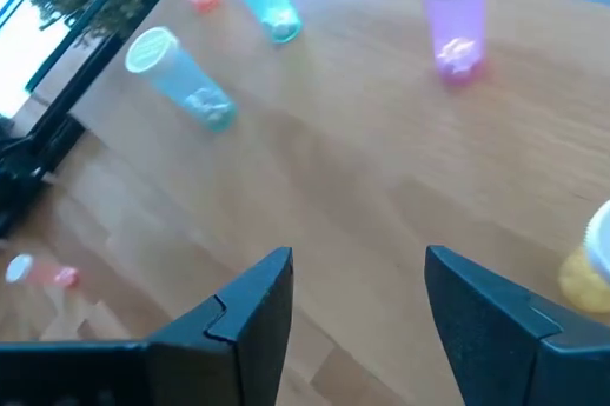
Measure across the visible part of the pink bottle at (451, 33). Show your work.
Physical span ≈ 2.2 cm
Edge pixels: (432, 33), (484, 33)
Span in pixels = 484 − 432 = 52 px
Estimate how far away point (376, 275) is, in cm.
16.8
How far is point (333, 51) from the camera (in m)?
0.224
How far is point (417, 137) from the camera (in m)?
0.185
